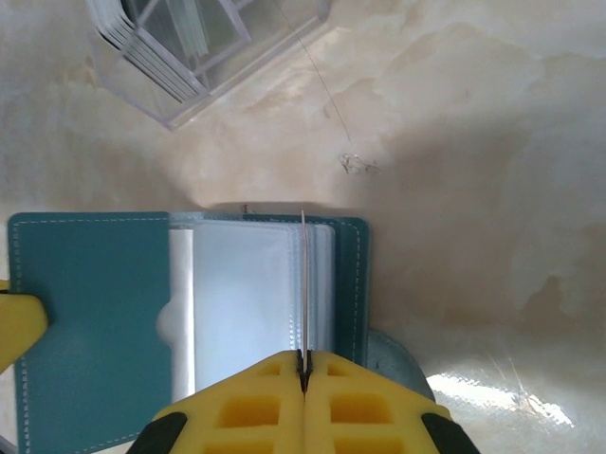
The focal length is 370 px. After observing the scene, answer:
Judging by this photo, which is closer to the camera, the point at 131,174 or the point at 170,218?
the point at 170,218

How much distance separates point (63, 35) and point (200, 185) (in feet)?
0.489

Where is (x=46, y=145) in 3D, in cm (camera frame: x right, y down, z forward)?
(-17.1, -5.4, 24.7)

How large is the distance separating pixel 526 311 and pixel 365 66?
9.8 cm

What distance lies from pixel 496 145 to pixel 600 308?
55 millimetres

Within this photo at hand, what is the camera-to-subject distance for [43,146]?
0.249 m

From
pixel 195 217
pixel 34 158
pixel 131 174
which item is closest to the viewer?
pixel 195 217

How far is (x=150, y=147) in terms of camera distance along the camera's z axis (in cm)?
19.5

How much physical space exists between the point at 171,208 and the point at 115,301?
0.178 ft

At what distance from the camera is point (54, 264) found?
144mm

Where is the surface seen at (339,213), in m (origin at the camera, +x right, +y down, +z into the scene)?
(0.014, -0.005, 0.143)

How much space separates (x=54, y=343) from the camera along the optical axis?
5.72 inches

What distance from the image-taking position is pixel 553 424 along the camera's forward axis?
0.111 meters

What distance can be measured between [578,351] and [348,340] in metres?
0.071

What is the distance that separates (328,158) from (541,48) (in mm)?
75

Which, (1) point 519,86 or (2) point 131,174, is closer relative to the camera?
(1) point 519,86

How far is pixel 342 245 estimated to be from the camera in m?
0.135

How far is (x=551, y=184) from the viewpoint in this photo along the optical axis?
0.357ft

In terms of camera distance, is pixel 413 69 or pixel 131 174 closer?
pixel 413 69

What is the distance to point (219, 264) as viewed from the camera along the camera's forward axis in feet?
0.504

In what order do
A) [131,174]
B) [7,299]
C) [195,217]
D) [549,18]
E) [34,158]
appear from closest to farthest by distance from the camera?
[549,18], [7,299], [195,217], [131,174], [34,158]

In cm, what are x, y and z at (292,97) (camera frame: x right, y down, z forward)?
(-0.4, -5.2, 15.1)

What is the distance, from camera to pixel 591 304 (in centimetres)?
10.5
